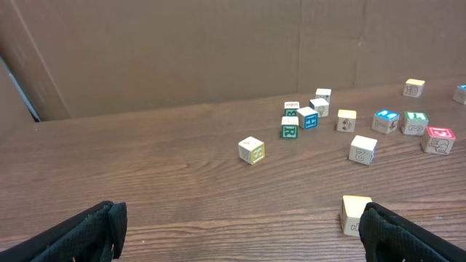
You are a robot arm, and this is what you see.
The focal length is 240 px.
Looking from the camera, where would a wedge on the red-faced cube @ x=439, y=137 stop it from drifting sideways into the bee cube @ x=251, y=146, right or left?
Left.
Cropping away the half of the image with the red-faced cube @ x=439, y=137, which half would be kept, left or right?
Left.
